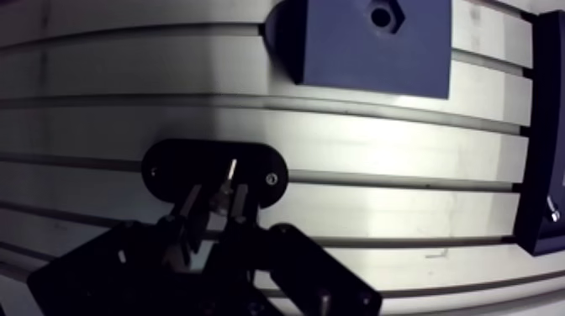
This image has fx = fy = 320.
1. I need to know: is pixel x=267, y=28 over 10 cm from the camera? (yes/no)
Yes
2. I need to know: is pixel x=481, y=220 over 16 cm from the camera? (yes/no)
Yes
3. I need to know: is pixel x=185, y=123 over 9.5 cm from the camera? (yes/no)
Yes
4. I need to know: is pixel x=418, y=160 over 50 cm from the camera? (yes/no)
No
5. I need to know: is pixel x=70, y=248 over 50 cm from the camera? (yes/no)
No
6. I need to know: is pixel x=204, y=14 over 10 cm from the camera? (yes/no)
Yes
